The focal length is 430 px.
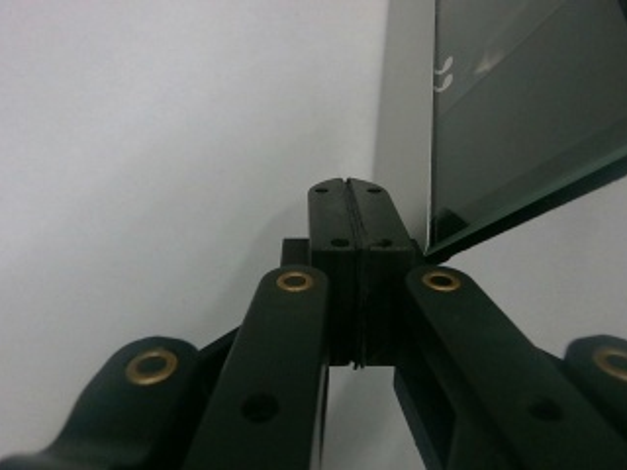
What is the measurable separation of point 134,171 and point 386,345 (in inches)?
3.27

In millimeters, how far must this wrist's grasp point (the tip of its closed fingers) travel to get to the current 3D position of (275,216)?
19

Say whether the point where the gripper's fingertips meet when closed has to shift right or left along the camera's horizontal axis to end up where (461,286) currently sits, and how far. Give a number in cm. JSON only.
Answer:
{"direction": "right", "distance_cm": 2.0}

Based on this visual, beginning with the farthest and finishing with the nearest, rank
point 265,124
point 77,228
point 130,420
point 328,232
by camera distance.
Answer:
point 265,124
point 77,228
point 328,232
point 130,420

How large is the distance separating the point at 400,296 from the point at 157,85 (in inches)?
4.00

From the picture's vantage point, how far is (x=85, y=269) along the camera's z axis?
106mm

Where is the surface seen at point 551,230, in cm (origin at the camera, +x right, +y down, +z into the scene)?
(7.2, -0.1, 12.7)

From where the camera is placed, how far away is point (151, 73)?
13.3cm

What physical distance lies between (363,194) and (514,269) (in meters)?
0.052

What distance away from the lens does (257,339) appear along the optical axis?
0.061m

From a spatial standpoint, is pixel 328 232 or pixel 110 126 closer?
pixel 328 232

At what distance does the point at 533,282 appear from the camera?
119mm

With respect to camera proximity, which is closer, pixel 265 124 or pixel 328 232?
pixel 328 232

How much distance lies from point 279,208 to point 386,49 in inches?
2.93

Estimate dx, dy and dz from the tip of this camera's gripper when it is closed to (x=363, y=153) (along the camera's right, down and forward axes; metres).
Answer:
(0.010, -0.020, 0.023)

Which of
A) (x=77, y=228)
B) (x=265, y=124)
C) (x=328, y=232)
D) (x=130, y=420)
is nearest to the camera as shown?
(x=130, y=420)

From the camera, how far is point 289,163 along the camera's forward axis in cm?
12.6

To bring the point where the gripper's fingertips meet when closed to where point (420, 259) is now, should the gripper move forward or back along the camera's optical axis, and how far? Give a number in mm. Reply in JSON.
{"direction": "back", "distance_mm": 21}

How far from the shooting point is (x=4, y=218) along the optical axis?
109 mm

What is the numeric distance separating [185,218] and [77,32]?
0.252 ft

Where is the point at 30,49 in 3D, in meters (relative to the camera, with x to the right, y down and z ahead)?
(-0.088, -0.057, 0.132)

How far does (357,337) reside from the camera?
85 mm

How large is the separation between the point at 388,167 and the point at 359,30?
58 mm

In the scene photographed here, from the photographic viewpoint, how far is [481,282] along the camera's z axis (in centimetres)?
11.7

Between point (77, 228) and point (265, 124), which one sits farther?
point (265, 124)

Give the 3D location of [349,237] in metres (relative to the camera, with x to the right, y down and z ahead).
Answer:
(0.007, 0.001, 0.086)

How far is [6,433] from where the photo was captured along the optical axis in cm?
9.0
